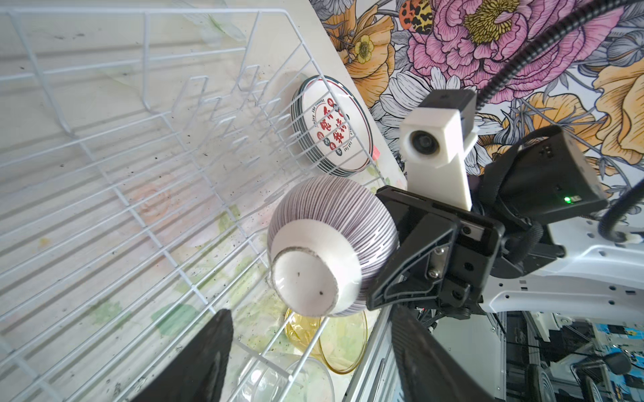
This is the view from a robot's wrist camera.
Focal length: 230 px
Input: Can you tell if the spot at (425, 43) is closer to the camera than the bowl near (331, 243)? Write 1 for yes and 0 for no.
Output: 0
